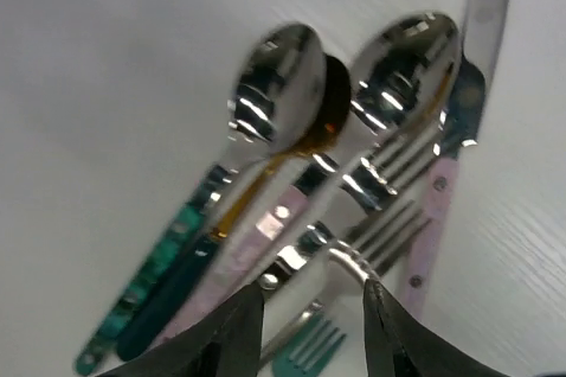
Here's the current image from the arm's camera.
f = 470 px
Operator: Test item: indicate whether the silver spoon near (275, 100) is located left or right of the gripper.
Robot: left
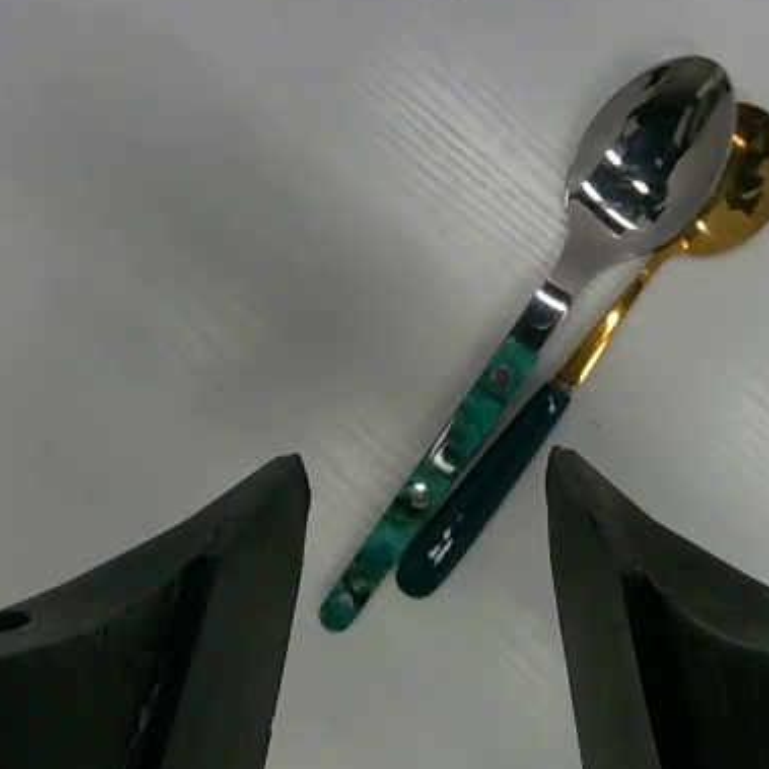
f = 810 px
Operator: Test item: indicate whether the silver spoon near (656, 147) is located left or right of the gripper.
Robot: right
